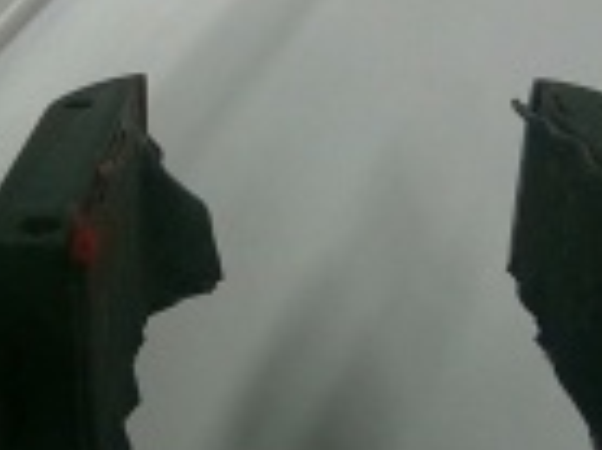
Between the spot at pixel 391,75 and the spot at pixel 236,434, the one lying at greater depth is the spot at pixel 391,75.
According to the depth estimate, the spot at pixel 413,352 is 0.145 m from the camera.
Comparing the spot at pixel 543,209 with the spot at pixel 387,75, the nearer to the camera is the spot at pixel 543,209.
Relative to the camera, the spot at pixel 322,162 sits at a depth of 0.156 m.
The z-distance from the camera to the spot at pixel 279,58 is 0.164 m.
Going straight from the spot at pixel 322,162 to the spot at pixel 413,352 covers 0.034 m.
